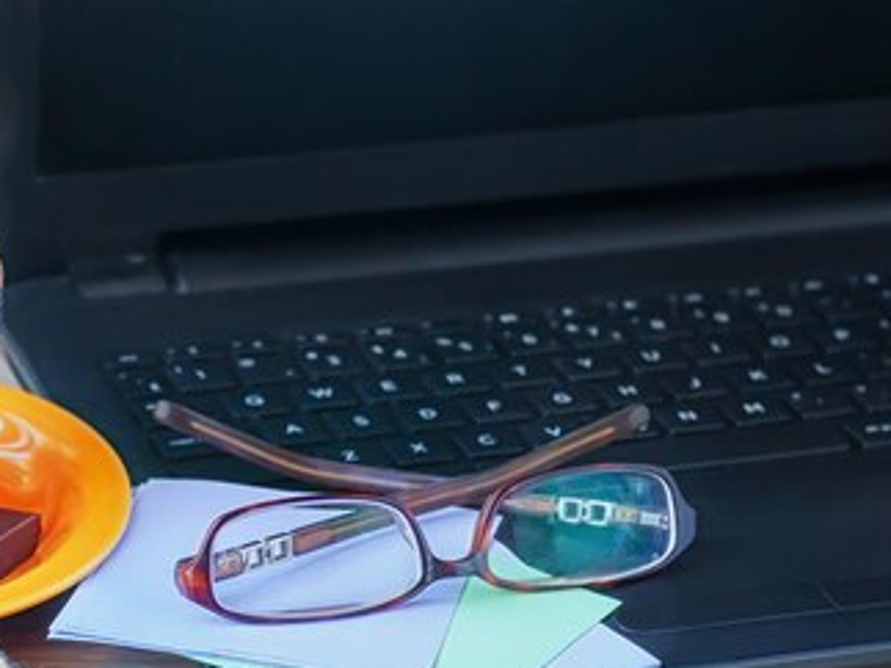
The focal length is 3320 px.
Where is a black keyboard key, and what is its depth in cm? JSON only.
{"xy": [740, 445], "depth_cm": 88.0}
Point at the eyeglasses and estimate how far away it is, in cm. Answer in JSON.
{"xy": [393, 536], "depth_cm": 84.2}
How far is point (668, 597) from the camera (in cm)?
81.6
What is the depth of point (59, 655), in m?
0.818
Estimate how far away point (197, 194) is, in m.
0.956
